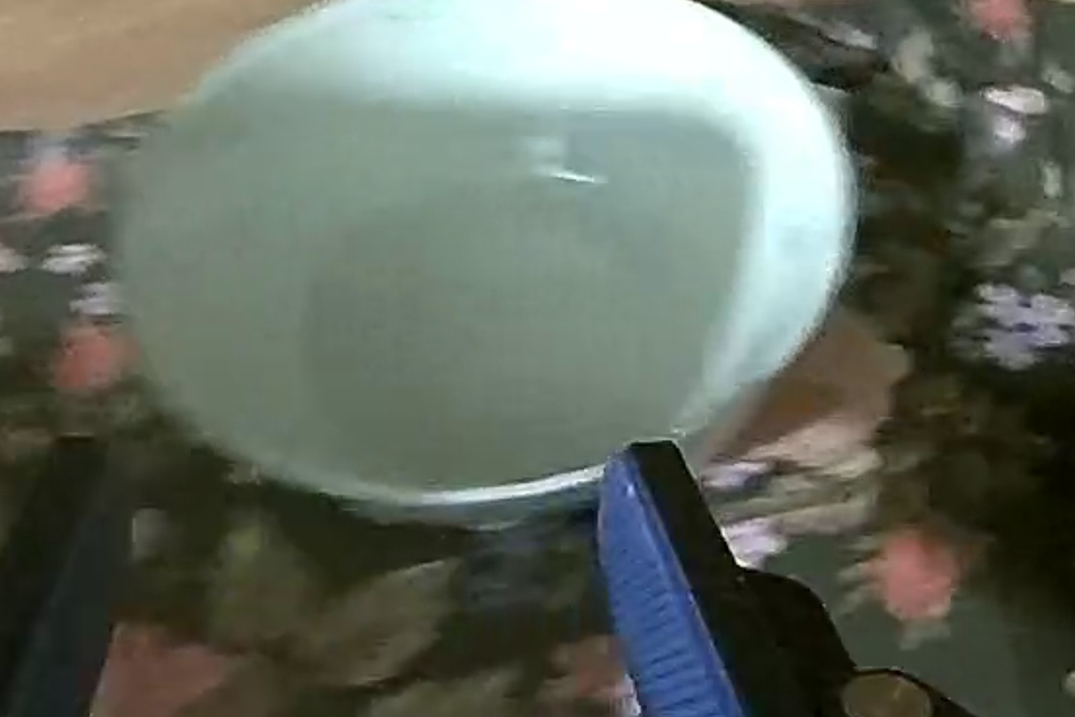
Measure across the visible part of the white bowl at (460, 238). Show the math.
Physical span ≈ 14.1 cm
Edges: (121, 245), (850, 245)
Span in pixels = 850 - 121 = 729 px
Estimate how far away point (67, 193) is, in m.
0.324
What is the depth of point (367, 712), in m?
0.206
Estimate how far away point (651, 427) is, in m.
0.238
